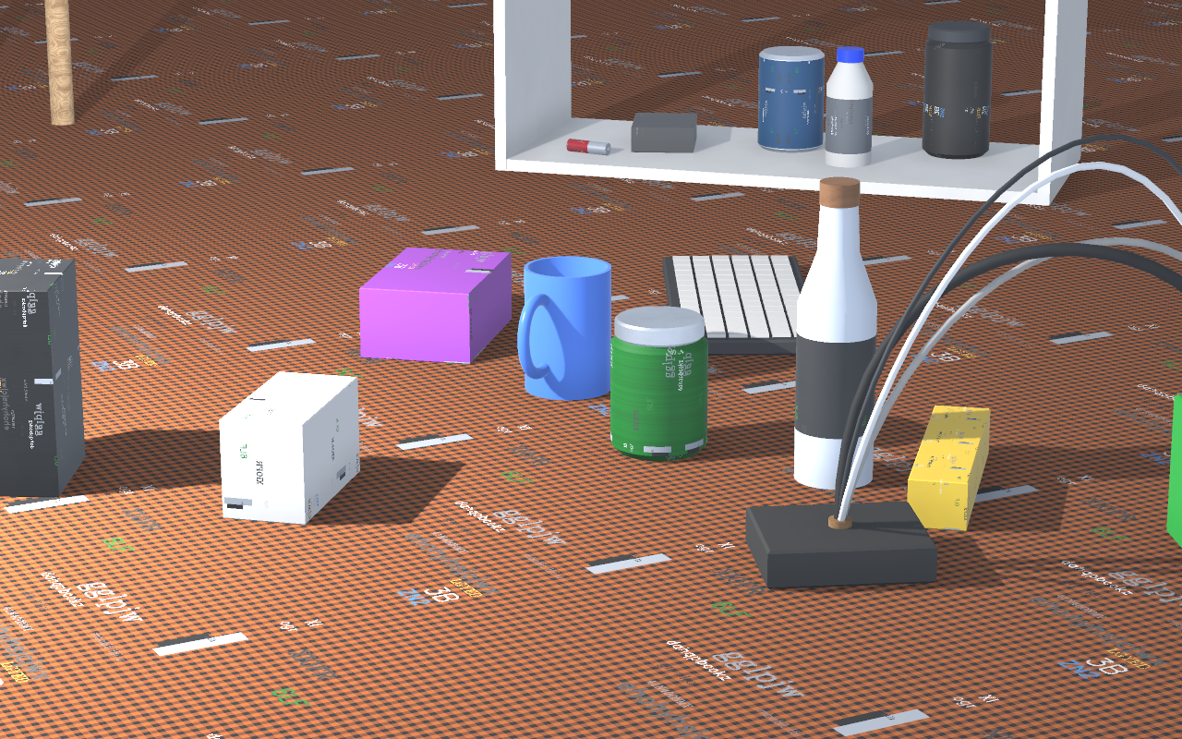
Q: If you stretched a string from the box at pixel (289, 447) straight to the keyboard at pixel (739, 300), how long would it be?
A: about 2.2 feet
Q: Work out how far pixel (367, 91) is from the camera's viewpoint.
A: about 12.2 feet
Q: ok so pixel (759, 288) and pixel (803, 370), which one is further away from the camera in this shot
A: pixel (759, 288)
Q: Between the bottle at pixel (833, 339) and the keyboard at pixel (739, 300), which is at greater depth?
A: the keyboard
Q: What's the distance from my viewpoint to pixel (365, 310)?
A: about 8.3 feet
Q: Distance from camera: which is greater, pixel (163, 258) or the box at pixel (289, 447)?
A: pixel (163, 258)
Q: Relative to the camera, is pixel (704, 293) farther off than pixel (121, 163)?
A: no
